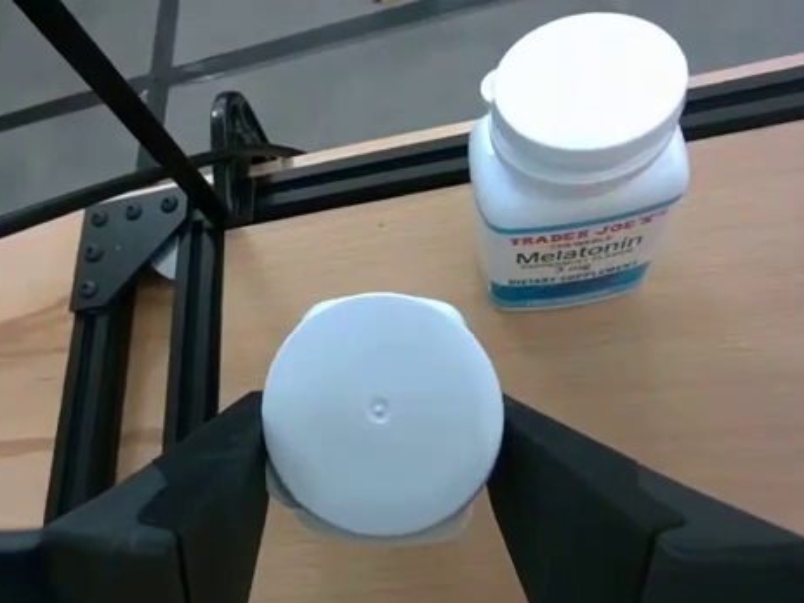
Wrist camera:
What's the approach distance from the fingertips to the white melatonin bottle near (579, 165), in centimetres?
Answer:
2.7 centimetres.
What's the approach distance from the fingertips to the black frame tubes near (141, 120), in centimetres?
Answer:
9.3 centimetres.
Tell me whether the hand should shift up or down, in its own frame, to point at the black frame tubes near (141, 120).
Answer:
Up.
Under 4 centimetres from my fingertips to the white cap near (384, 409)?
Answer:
Yes.
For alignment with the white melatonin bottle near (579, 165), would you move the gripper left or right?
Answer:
Right.
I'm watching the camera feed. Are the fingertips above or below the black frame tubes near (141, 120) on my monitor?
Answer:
Below.
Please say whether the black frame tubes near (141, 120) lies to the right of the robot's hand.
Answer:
No.
